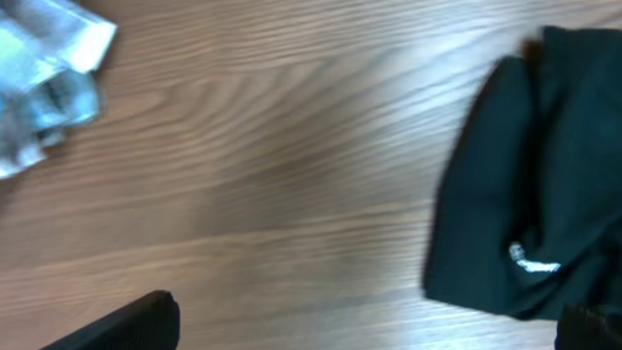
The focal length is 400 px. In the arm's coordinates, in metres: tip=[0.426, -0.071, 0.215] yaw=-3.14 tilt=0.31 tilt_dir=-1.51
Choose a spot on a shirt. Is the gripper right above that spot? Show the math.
Shirt: at (602, 173)
Spot straight below the gripper: (375, 175)
Gap right in the picture ≈ 0.163 m
Gap up in the picture ≈ 0.008 m
Picture right, in the arm's axes = (cos(yaw), sin(yaw)) = (cos(-3.14), sin(-3.14)) = (-1.000, -0.002)
Picture up, in the arm's axes = (-sin(yaw), cos(yaw)) = (0.002, -1.000)
Move = gap right × picture right + gap up × picture up = 0.163 × (-1.000, -0.002) + 0.008 × (0.002, -1.000) = (-0.163, -0.008) m
New position = tip + move = (0.426, -0.071) + (-0.163, -0.008) = (0.263, -0.079) m
Length of the move = √((-0.163)² + (-0.008)²) = 0.163 m
Lined up (within 0.02 m)? 0.163 ≥ 0.02, so no
